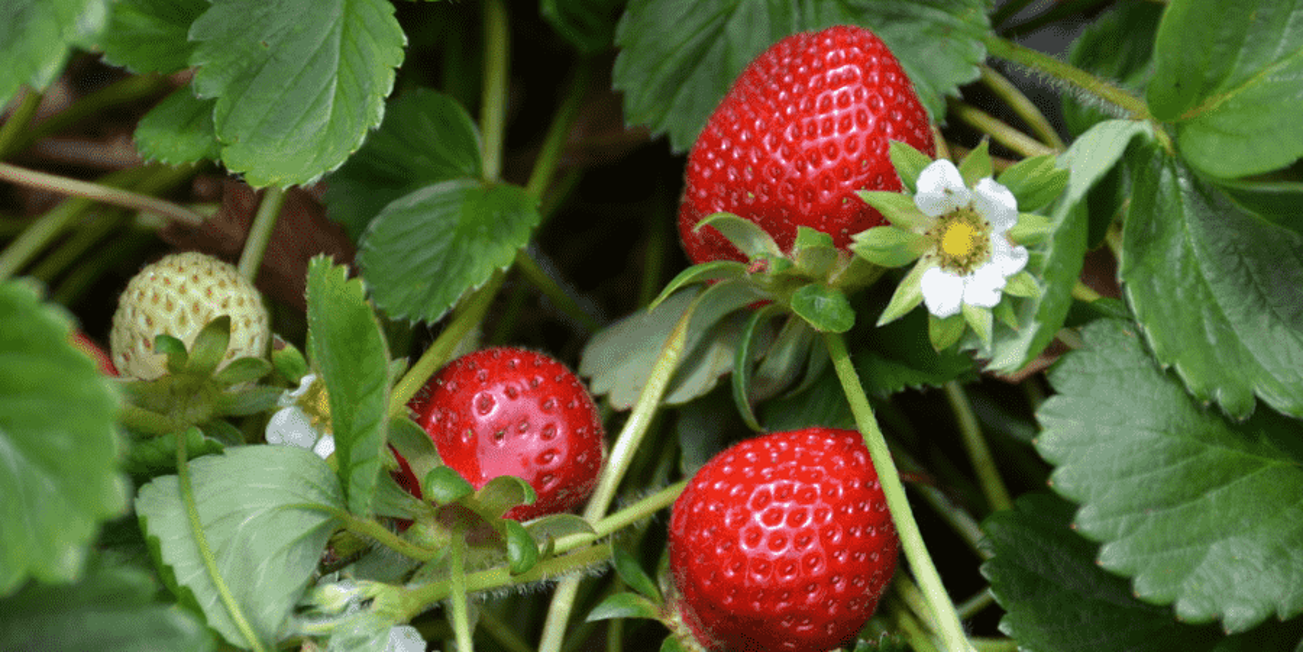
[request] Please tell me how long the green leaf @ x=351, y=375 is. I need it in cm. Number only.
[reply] 3.3
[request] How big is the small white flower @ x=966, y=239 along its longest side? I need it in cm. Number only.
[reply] 1.9
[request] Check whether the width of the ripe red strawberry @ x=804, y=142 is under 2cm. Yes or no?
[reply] no
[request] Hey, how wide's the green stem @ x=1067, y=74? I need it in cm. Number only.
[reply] 0.3
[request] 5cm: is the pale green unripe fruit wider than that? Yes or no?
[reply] no
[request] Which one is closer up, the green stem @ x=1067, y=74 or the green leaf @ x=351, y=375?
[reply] green leaf
